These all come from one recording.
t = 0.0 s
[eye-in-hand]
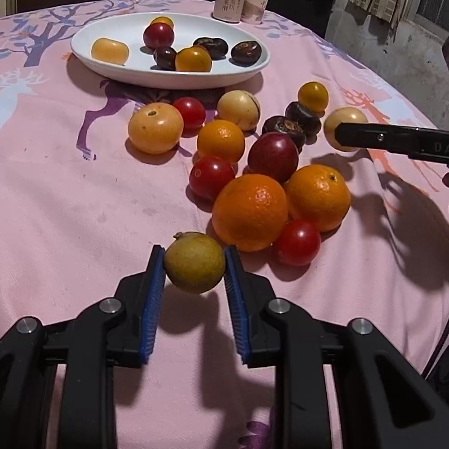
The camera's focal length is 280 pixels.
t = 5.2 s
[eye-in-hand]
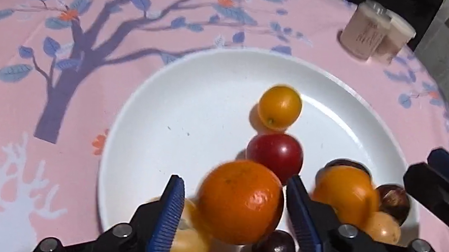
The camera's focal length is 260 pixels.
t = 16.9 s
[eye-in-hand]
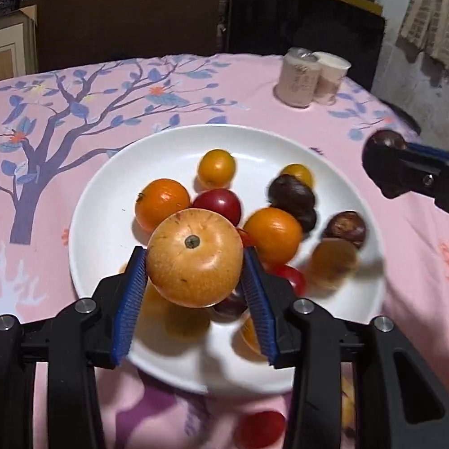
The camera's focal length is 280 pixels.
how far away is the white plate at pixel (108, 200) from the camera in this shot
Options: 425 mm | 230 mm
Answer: 230 mm
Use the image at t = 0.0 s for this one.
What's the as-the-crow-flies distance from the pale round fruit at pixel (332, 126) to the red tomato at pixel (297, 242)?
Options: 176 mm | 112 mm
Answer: 112 mm
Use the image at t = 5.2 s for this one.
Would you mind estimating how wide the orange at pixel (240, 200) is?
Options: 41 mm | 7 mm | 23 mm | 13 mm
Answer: 41 mm
